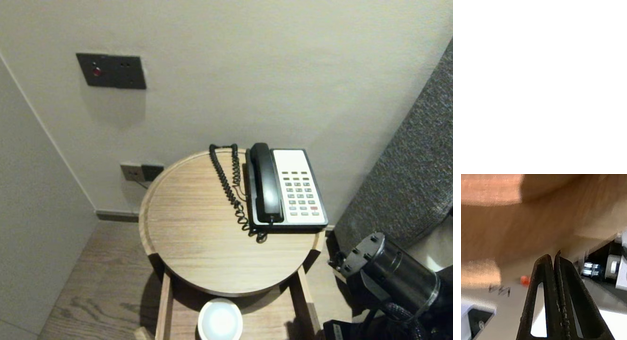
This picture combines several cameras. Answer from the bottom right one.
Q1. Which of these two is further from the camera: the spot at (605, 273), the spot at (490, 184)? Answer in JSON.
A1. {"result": "spot at (605, 273)"}

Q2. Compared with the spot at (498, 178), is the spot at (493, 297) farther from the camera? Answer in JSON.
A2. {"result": true}

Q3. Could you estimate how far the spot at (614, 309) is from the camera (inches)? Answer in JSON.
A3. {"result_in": 10.4}

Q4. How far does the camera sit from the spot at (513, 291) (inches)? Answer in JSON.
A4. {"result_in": 11.6}

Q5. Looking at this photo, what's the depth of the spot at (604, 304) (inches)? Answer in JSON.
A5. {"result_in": 10.7}

